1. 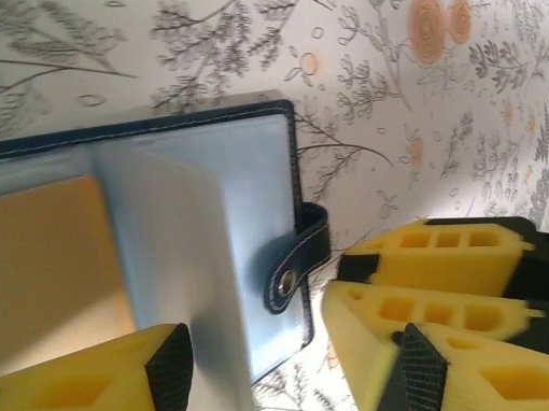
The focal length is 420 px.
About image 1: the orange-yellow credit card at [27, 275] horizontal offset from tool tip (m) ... 0.064 left
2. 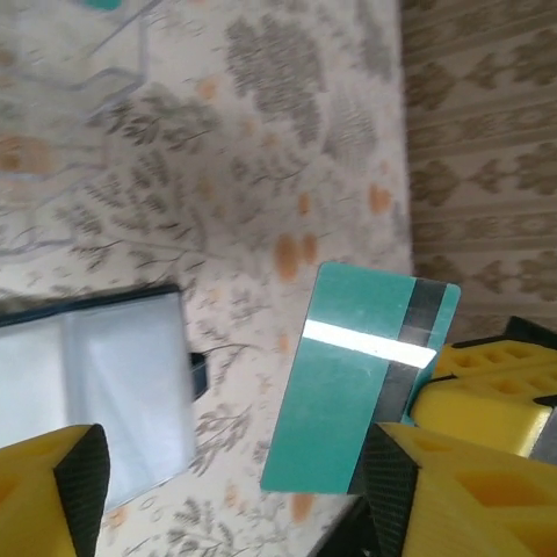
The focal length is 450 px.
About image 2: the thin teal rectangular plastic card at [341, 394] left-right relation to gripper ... right
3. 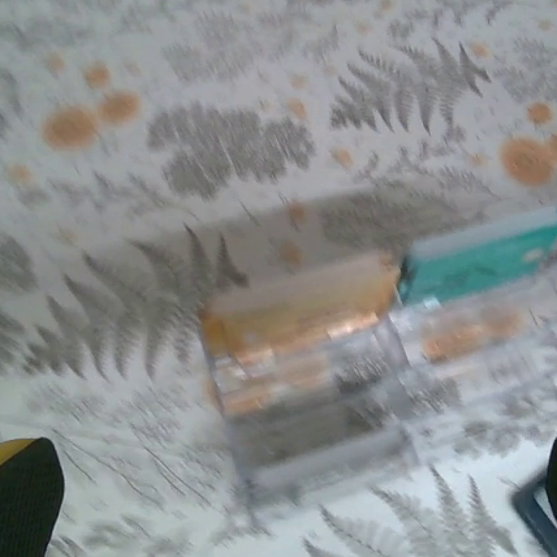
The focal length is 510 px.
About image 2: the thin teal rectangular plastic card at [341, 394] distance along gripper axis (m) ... 0.053
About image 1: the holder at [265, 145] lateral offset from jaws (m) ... 0.010 left
